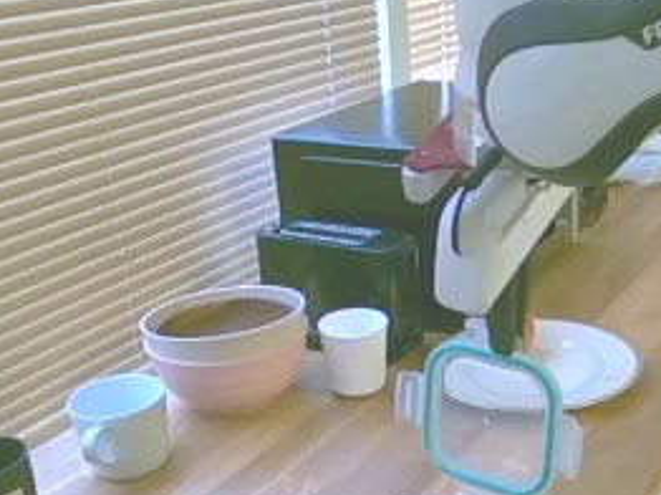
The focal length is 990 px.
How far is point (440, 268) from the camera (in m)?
0.654
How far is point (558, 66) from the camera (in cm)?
48.7
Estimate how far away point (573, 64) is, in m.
0.483
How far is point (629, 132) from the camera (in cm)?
49.0
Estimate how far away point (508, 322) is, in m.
0.768
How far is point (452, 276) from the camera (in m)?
0.652
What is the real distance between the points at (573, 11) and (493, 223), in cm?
17.3
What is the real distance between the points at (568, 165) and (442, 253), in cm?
14.8
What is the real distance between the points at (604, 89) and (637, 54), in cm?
2.3
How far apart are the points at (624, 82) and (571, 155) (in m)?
0.047
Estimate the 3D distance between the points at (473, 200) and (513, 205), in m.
0.040
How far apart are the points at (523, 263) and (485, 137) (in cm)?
12.5
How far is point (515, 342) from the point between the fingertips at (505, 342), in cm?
1.6
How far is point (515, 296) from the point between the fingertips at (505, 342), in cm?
6.0
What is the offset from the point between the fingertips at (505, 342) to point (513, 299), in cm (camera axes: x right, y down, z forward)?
0.0, -3.0, -5.3
